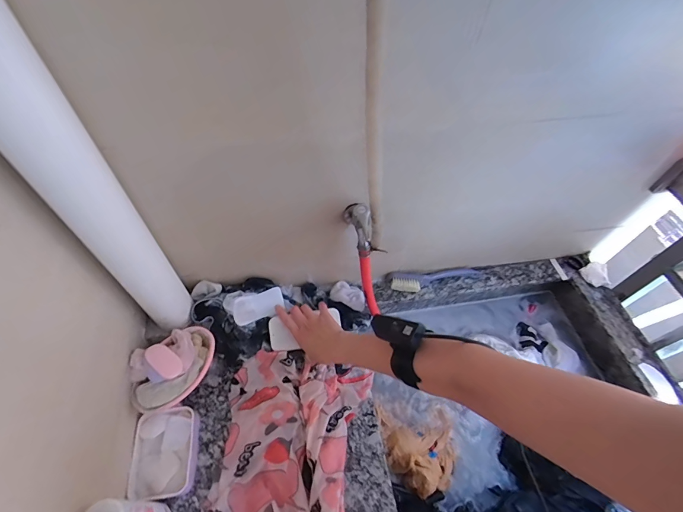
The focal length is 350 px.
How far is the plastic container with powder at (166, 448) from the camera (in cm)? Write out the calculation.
Edges: (169, 408), (159, 499)
Physical size across the view ≈ 15.0 cm
Size in the image = √((169 − 159)² + (499 − 408)²) = 92 px
Depth = focal length × physical size / size in the image = 350 × 15.0 / 92 = 57.1 cm
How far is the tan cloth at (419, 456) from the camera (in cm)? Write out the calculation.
Edges: (375, 403), (444, 491)
Physical size across the view ≈ 22.1 cm
Size in the image = √((444 − 375)² + (491 − 403)²) = 112 px
Depth = focal length × physical size / size in the image = 350 × 22.1 / 112 = 69.1 cm
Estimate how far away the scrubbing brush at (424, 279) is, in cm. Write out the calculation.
Edges: (387, 280), (481, 275)
Physical size across the view ≈ 21.4 cm
Size in the image = √((481 − 387)² + (280 − 275)²) = 94 px
Depth = focal length × physical size / size in the image = 350 × 21.4 / 94 = 79.7 cm
